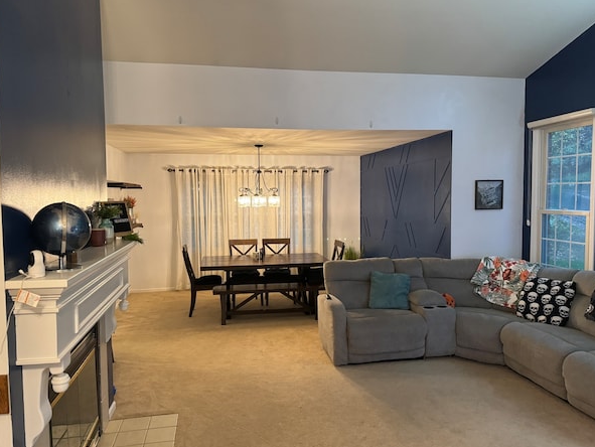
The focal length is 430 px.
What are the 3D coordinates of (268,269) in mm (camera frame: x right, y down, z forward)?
(-416, 653, 6170)

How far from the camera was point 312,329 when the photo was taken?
5.06 m

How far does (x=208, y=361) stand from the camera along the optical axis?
4.10m

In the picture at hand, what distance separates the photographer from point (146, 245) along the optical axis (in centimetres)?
705

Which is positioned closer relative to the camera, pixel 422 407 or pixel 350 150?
pixel 422 407

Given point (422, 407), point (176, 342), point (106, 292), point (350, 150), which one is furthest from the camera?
point (350, 150)

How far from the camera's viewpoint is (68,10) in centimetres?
238

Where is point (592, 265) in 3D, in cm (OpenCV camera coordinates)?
(269, 38, 396)

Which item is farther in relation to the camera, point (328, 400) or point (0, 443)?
point (328, 400)

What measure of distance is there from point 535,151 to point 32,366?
489cm

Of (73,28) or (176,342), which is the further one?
(176,342)

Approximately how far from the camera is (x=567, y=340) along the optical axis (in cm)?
336

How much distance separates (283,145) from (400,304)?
266 centimetres

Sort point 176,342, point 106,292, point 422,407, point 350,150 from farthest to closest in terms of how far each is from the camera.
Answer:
point 350,150
point 176,342
point 422,407
point 106,292

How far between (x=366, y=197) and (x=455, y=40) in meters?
3.51

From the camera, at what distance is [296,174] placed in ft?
24.1

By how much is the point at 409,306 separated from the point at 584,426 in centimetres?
172

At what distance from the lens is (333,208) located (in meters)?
7.58

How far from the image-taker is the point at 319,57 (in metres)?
4.14

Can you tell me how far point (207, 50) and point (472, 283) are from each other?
3.47 metres

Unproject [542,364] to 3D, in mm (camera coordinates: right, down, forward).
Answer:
(1883, 1088, 3351)

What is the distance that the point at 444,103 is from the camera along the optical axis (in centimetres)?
464

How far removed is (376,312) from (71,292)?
2.97 m
